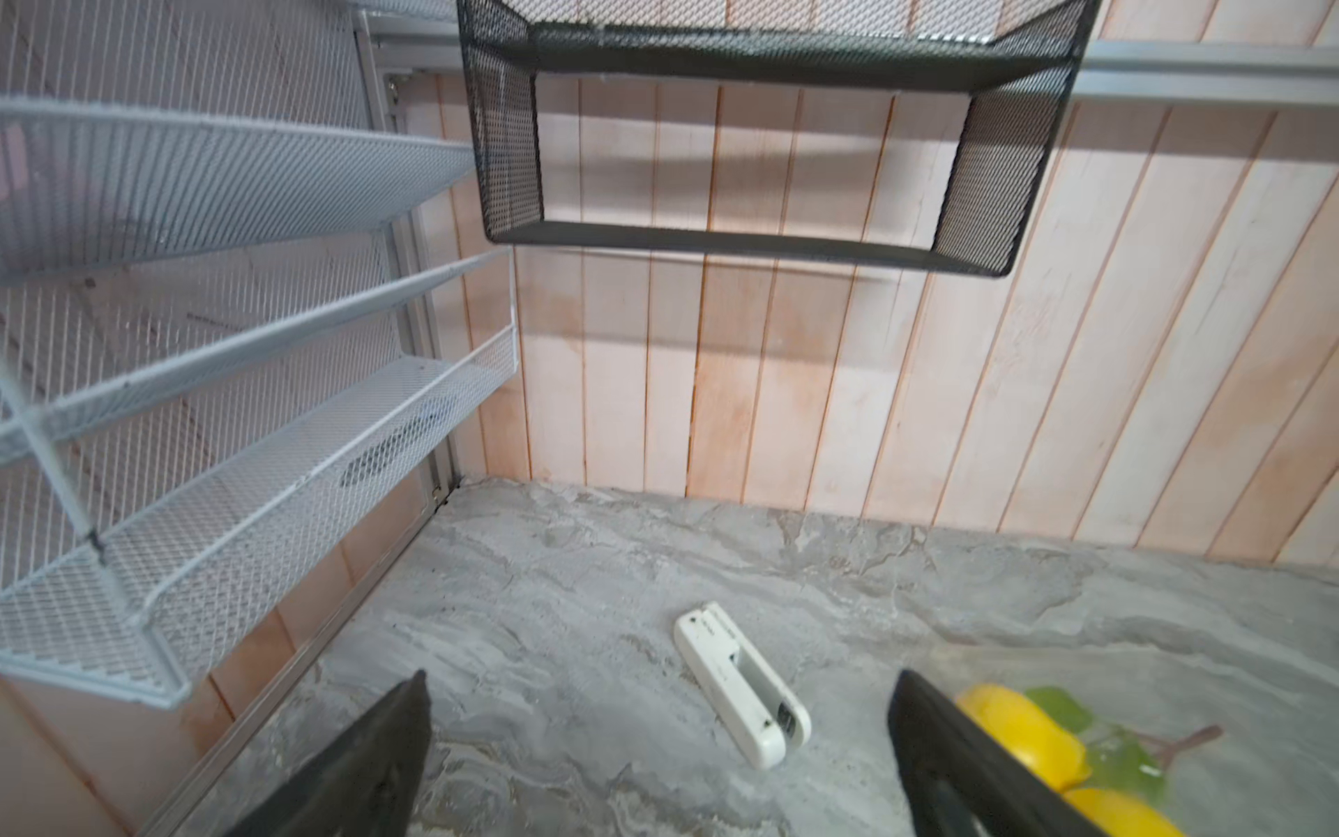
Query: How wide is the white stapler at pixel [740, 685], for grasping purposes?
A. 9.6cm B. 4.4cm
Result: B
Query: How far does the camera sit from the white stapler at pixel [740, 685]?
A. 17.1cm B. 29.9cm C. 91.4cm D. 52.3cm
Result: B
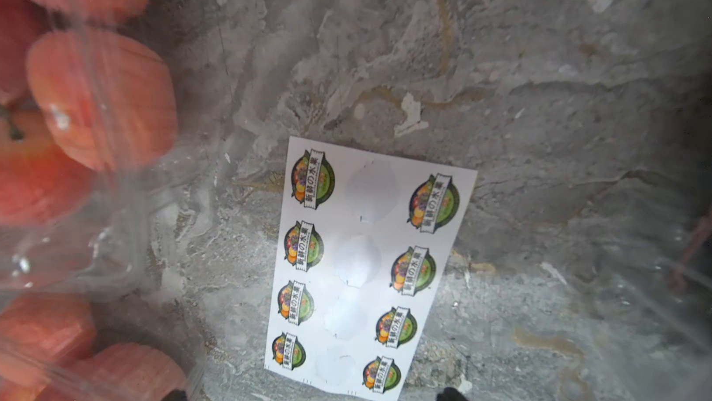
Query: How wide is the sticker sheet at pixel [365, 271], for grasping purposes?
A. 3.7cm B. 15.2cm C. 7.5cm D. 1.8cm
Result: C
Query: How far does the camera sit from the sticker sheet at pixel [365, 271]?
A. 7.1cm B. 3.7cm C. 13.5cm D. 25.7cm
Result: C
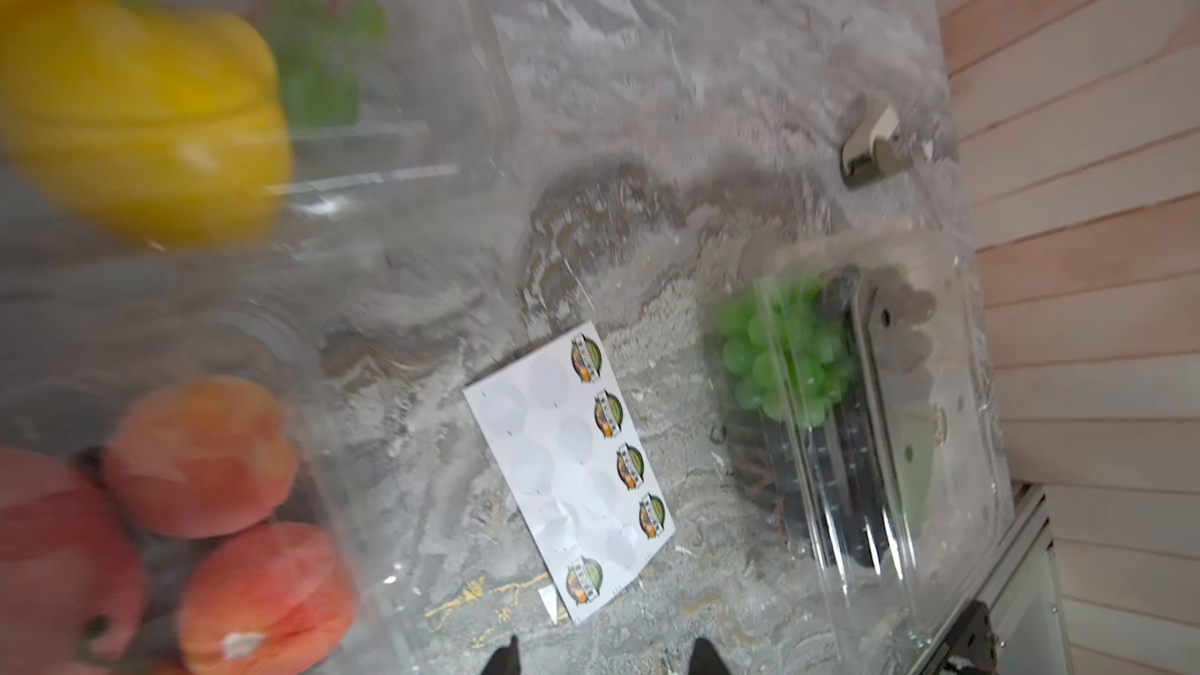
Query: How far does the camera sit from the sticker sheet at pixel [572, 467]?
A. 22.6cm B. 10.4cm
Result: A
